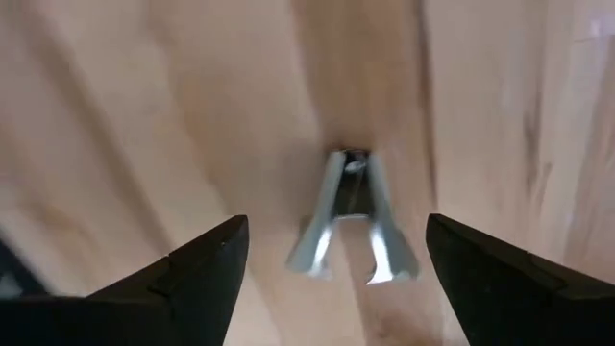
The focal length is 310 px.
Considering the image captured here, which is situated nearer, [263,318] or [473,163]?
[473,163]

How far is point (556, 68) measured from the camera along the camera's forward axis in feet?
0.35

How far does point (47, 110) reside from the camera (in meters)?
0.13

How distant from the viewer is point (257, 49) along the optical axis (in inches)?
4.44

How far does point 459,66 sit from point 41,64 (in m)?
0.16

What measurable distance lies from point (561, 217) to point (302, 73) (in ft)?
0.42

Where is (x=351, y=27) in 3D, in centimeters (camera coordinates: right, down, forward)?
(1.3, -5.0, 10.6)

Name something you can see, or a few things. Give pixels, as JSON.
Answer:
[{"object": "silver staple remover", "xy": [386, 240]}]

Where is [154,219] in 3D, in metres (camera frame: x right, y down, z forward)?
(-0.080, 0.024, 0.156)

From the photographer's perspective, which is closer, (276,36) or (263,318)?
(276,36)

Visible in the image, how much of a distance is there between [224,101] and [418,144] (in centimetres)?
7.9

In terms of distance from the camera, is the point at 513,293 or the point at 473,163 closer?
the point at 513,293

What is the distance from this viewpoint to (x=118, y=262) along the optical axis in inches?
6.85

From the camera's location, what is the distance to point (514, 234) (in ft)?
0.46

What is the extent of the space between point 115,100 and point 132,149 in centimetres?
2.2

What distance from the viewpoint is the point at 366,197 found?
12.9 cm

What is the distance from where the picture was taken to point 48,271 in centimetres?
18.4

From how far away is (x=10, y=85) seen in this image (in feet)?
0.42
